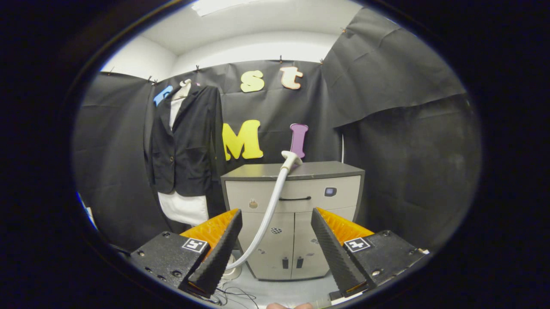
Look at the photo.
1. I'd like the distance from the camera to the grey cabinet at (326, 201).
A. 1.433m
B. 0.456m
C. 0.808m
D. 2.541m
B
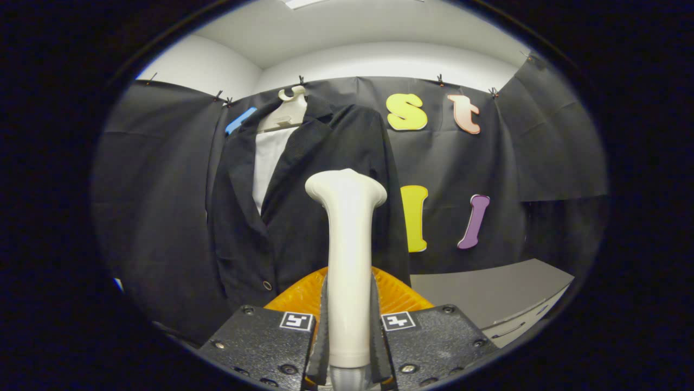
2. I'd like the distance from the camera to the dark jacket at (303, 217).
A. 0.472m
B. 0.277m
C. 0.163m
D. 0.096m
B
